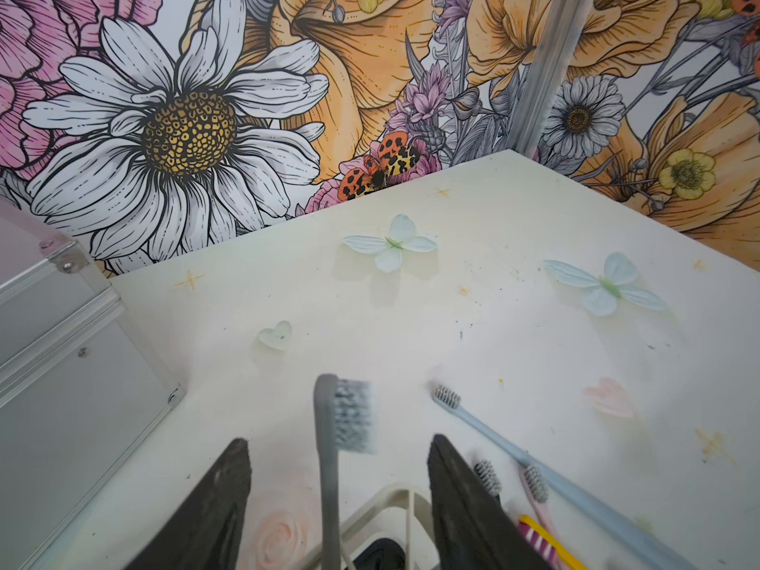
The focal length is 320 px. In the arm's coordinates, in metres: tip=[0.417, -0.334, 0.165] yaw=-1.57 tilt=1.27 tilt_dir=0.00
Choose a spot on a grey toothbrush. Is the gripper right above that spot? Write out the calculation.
Grey toothbrush: pixel (324, 489)
Where the gripper would land: (342, 456)
Gap right in the picture ≈ -0.005 m
Gap up in the picture ≈ -0.008 m
Picture right, in the arm's axes = (cos(yaw), sin(yaw)) = (cos(-1.57), sin(-1.57)) = (0.001, -1.000)
Picture up, in the arm's axes = (-sin(yaw), cos(yaw)) = (1.000, 0.001)
Move = gap right * picture right + gap up * picture up = -0.005 * (0.001, -1.000) + (-0.008) * (1.000, 0.001) = (-0.008, 0.005) m
Goal = tip + move = (0.417, -0.334) + (-0.008, 0.005) = (0.409, -0.329) m
Length of the move = sqrt((-0.008)^2 + 0.005^2) = 0.009 m
Lined up (within 0.02 m)? 0.009 < 0.02, so yes
